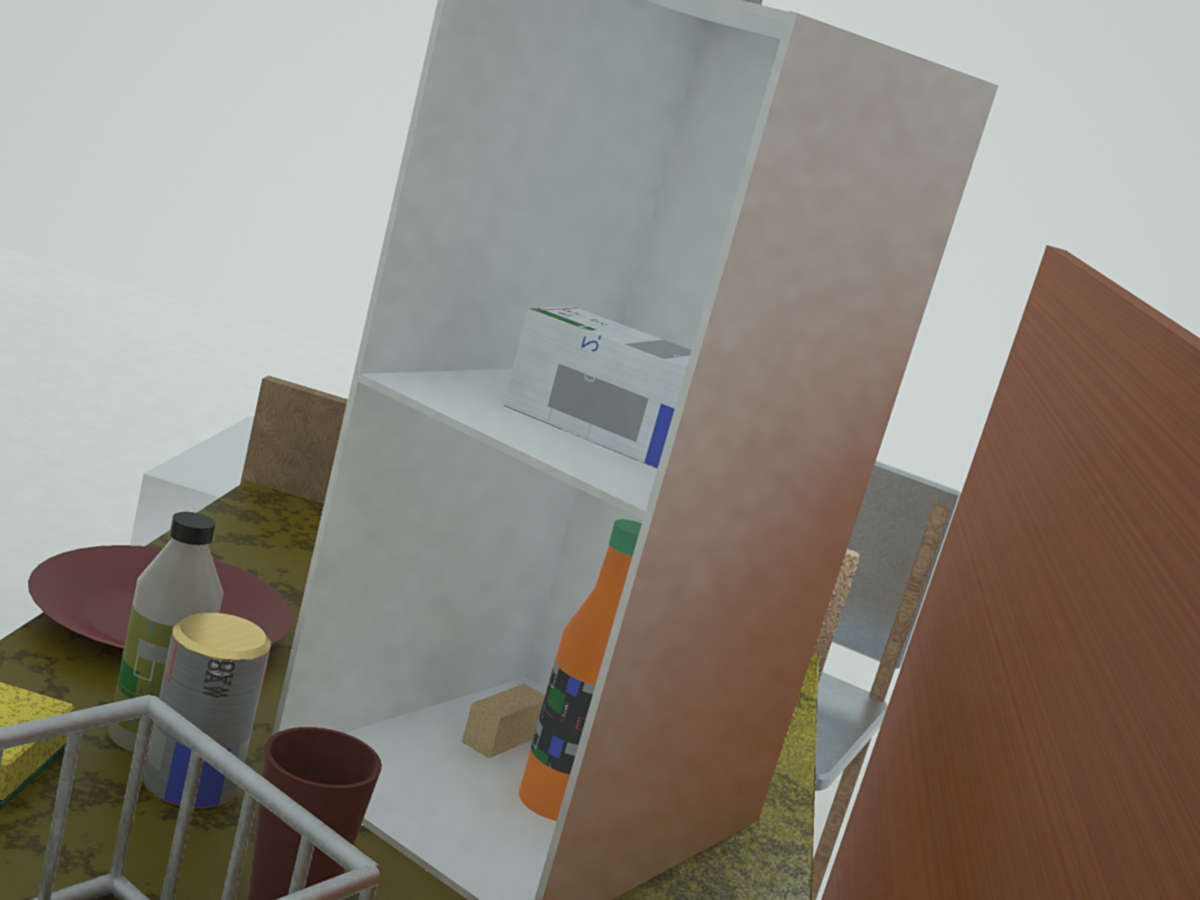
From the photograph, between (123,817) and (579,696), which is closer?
(123,817)

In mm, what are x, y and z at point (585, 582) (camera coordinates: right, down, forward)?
(-13, 116, 1311)

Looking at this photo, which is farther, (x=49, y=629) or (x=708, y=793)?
(x=49, y=629)

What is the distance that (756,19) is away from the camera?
0.905 m

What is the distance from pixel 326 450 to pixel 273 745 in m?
0.779

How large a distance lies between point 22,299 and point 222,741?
4.716m

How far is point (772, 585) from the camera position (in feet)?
3.529

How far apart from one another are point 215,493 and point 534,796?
1.562 metres

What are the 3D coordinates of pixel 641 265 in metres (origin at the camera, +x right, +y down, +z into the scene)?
(0.035, -0.155, 1.255)

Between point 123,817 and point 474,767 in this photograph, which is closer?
point 123,817

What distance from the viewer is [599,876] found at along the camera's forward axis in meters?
1.025

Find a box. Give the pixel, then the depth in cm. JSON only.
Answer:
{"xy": [597, 380], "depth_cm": 101.4}

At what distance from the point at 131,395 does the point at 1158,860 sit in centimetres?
426.9

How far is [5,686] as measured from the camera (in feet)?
3.429

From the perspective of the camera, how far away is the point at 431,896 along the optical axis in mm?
1001

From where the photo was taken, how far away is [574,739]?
3.640 feet

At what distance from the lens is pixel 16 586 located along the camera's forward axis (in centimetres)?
315.9

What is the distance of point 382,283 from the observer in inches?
40.12
